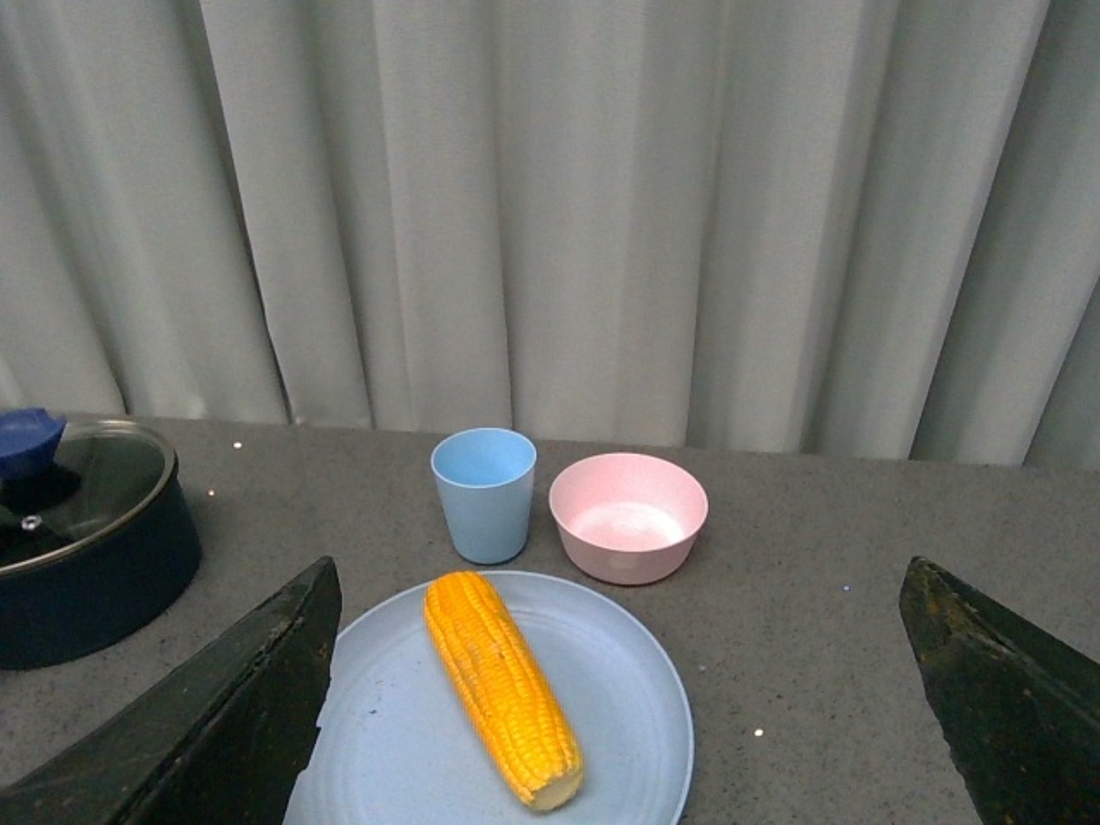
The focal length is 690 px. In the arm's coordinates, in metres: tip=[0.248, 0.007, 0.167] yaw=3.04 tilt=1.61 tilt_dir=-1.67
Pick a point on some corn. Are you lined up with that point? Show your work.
Corn: at (499, 679)
Spot straight below the gripper: below the picture
Error right in the picture ~ -0.044 m
Error up in the picture ~ 0.186 m
Picture right, in the arm's axes = (cos(yaw), sin(yaw)) = (cos(3.04), sin(3.04)) = (-0.995, 0.101)
Picture up, in the arm's axes = (-sin(yaw), cos(yaw)) = (-0.101, -0.995)
Move = error right * picture right + error up * picture up = -0.044 * (-0.995, 0.101) + 0.186 * (-0.101, -0.995) = (0.025, -0.190) m
Target = tip + move = (0.248, 0.007) + (0.025, -0.190) = (0.273, -0.183) m
Length of the move = sqrt(0.025**2 + (-0.190)**2) = 0.192 m
Lined up (within 0.02 m)? 0.192 >= 0.02, so no
